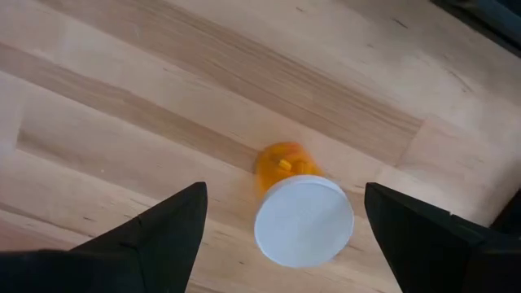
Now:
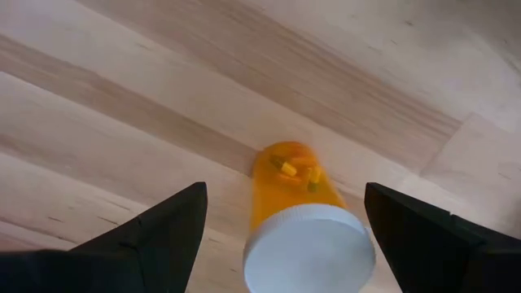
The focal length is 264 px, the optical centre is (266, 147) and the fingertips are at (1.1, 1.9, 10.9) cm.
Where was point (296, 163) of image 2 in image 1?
[291, 159]
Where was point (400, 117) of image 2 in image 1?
[373, 119]
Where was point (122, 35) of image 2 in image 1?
[151, 62]
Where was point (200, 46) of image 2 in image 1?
[211, 68]
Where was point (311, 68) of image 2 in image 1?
[299, 83]
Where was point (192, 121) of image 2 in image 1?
[204, 128]
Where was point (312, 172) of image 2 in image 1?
[304, 166]
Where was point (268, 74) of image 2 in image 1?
[265, 88]
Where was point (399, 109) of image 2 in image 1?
[372, 112]
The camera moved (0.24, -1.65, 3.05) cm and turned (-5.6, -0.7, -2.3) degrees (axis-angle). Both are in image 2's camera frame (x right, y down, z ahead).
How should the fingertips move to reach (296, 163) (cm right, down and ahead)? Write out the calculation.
Same point in image 1: (291, 159)
Lens distortion: small
Without the rotation = (291, 159) rotated by (5.6, 0.7, 2.3) degrees = (294, 134)
Parallax in y = 134 - 163 = -29 px
Pixels from centre = 134 - 147 = -13 px
Depth = (focal length · move down - pixels from centre · move ahead) / parallax = (264 · (-1.65) - (-13) · 3.05) / (-29) = (-435.6 - (-39.65)) / (-29) = -395.95 / (-29) = 13.7 cm
Right of the camera = (x - centre x) · depth / focal length = (296 - 266) · 13.7 / 264 = 1.6 cm
Down from the camera = (y - centre y) · depth / focal length = (163 - 147) · 13.7 / 264 = 0.8 cm
Offset = (right, down, depth) - fingertips = (1.6, 0.8, 13.7) - (1.1, 1.9, 10.9) = (0.5, -1.1, 2.8) cm
Between the fingers? no
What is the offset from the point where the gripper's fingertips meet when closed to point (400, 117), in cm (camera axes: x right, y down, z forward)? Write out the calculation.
Same point in image 1: (373, 119)
Lens distortion: small
Without the rotation = (373, 119) rotated by (5.6, 0.7, 2.3) degrees = (380, 97)
Parallax in x = 380 - 400 = -20 px
Pixels from centre = 380 - 266 = 114 px
Depth = (focal length · move right - pixels from centre · move ahead) / parallax = (264 · 0.24 - 114 · 3.05) / (-20) = (63.36 - 347.7) / (-20) = -284.34 / (-20) = 14.2 cm
Right of the camera = (x - centre x) · depth / focal length = (400 - 266) · 14.2 / 264 = 7.2 cm
Down from the camera = (y - centre y) · depth / focal length = (117 - 147) · 14.2 / 264 = -1.6 cm
Offset = (right, down, depth) - fingertips = (7.2, -1.6, 14.2) - (1.1, 1.9, 10.9) = (6.1, -3.5, 3.3) cm
Between the fingers? no
